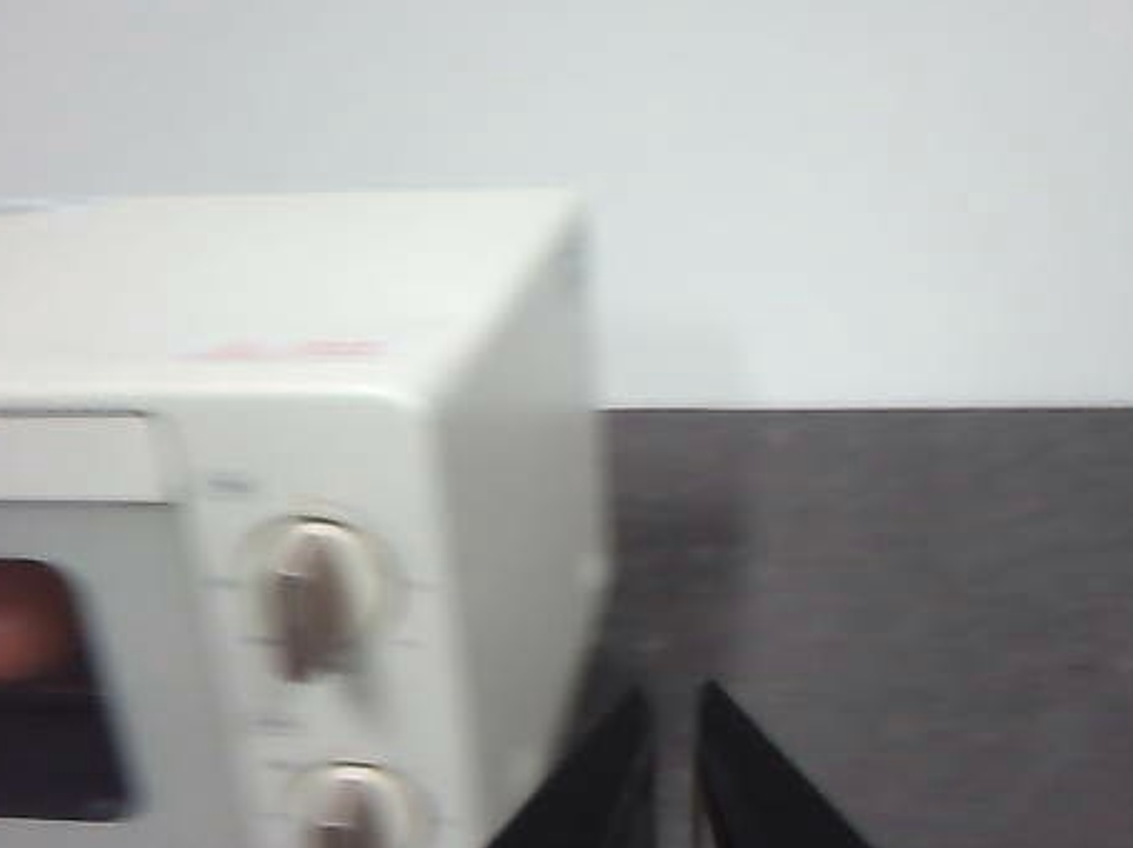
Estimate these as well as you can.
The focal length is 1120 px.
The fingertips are 22 cm off the table.
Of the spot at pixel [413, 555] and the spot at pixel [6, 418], the spot at pixel [6, 418] is higher.
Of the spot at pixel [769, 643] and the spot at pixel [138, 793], the spot at pixel [769, 643] is lower.
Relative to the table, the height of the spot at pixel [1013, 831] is 0 cm.
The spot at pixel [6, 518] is 17 cm above the table.
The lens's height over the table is 30 cm.
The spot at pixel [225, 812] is 7 cm above the table.
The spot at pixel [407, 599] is 15 cm above the table.
